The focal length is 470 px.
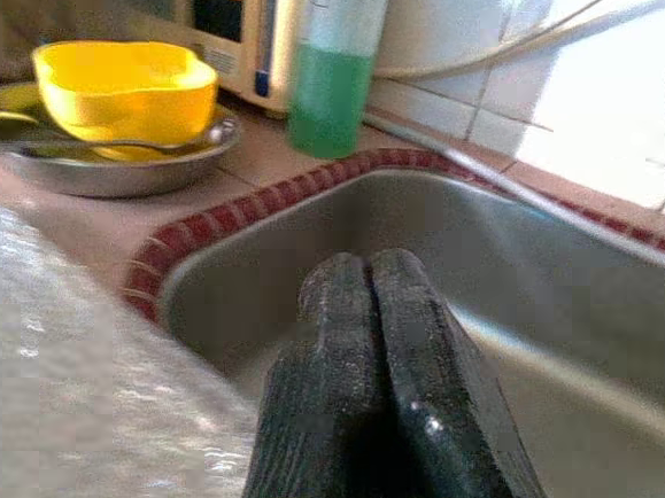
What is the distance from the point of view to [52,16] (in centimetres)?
37.1

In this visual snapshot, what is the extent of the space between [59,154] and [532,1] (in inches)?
15.90

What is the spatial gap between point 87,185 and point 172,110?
6.9 cm

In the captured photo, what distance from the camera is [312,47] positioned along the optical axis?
33.6 centimetres

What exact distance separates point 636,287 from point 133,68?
0.42 meters

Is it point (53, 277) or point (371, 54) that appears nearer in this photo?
point (53, 277)

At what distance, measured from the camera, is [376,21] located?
1.088 feet

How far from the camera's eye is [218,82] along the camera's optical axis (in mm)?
413

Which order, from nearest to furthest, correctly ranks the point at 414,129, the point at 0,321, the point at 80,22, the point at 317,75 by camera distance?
the point at 0,321, the point at 317,75, the point at 80,22, the point at 414,129

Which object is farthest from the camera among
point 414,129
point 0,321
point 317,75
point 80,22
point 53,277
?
point 414,129

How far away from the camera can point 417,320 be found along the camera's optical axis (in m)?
0.07

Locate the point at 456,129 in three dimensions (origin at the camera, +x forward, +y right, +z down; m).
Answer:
(0.489, 0.132, -0.128)

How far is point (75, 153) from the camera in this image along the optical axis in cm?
26.6

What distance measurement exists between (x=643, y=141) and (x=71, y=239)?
1.469 ft

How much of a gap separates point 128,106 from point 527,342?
14.89 inches

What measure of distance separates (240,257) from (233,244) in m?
0.01

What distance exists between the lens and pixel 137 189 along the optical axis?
0.26 m

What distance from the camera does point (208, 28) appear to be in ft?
1.29

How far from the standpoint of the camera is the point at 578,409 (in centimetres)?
39.4

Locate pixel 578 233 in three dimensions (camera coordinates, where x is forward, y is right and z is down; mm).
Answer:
(371, 199, -13)

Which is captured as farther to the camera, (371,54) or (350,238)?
(350,238)

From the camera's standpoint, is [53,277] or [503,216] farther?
[503,216]

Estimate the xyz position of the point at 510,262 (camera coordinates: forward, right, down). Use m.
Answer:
(0.410, 0.159, 0.011)
